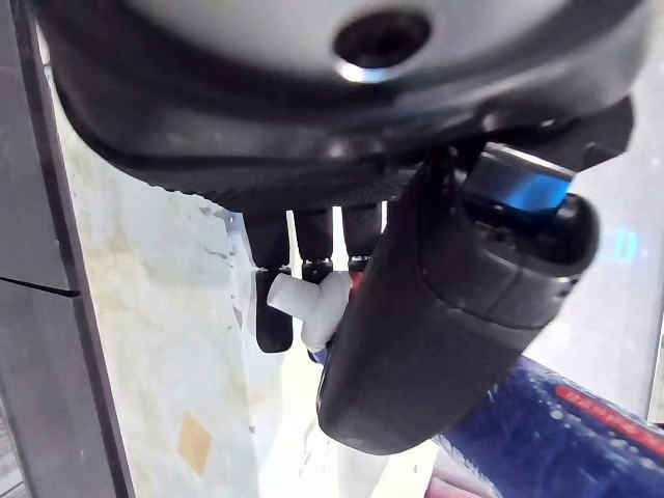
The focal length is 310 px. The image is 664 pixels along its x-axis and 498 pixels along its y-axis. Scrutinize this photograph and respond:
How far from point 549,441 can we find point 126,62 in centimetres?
10.4

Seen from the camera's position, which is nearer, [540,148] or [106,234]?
[540,148]

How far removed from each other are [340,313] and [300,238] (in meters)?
0.043

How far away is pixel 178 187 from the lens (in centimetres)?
6.9

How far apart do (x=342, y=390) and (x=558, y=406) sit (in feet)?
0.166

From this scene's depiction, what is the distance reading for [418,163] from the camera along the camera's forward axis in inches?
2.49

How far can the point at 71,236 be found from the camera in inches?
8.61

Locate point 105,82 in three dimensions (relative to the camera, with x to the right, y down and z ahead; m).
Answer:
(-0.037, -0.027, 0.048)

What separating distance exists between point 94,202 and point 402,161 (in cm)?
21.3

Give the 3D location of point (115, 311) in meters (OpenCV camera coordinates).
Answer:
(-0.156, 0.035, 0.211)

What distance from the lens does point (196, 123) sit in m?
0.053

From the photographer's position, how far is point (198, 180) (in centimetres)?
6.5

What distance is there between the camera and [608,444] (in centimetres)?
6.3

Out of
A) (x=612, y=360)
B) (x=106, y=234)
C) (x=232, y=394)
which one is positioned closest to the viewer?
(x=232, y=394)

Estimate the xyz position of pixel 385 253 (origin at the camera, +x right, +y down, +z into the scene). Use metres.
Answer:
(0.008, -0.001, 0.065)

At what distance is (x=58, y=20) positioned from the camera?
4.1cm

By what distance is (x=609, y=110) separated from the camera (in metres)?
0.053

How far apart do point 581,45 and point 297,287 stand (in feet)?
0.336

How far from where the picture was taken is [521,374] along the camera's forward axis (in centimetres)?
8.1

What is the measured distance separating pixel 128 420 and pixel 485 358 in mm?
281

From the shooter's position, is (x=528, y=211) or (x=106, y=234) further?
(x=106, y=234)

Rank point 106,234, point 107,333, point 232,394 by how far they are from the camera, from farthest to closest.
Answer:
point 107,333
point 106,234
point 232,394
